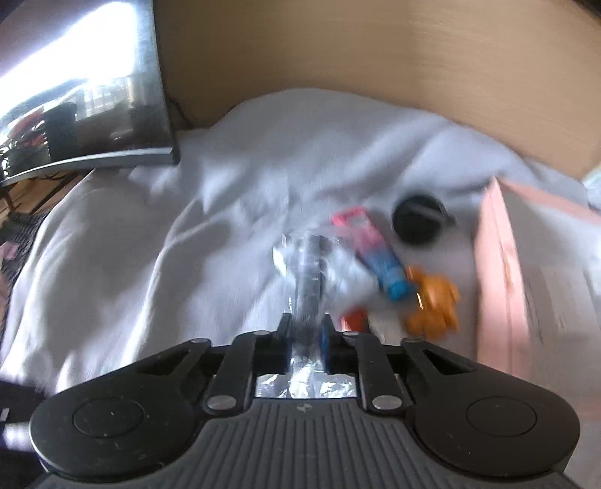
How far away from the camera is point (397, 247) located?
0.239 metres

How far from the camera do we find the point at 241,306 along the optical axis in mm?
216

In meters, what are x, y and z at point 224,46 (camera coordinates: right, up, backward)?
(-0.096, 0.252, -0.259)

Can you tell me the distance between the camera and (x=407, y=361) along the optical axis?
3.11 inches

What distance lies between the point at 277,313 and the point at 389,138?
0.629 feet

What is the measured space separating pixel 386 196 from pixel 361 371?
0.239 m

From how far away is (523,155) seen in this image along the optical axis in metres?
0.243

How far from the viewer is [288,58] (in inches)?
10.26

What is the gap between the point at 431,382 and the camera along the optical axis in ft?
0.201

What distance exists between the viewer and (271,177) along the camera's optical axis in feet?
0.897

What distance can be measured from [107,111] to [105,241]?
13.9 cm

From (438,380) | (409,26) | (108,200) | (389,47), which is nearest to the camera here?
(438,380)

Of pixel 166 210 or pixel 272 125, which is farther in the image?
pixel 166 210

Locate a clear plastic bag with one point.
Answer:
(310,271)

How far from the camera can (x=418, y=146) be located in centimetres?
24.2

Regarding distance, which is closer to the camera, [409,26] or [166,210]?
[409,26]

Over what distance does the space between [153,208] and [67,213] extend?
0.114 meters

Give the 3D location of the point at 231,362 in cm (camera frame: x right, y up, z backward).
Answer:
(-2.1, -3.0, -7.5)
